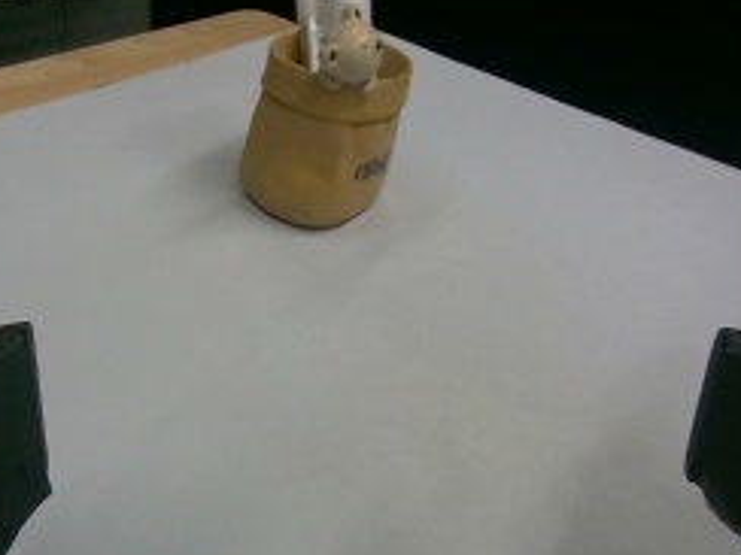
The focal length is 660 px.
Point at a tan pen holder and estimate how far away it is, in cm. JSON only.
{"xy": [323, 131], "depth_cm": 30.8}
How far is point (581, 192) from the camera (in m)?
0.420
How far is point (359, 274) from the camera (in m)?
0.319
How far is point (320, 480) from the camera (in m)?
0.226
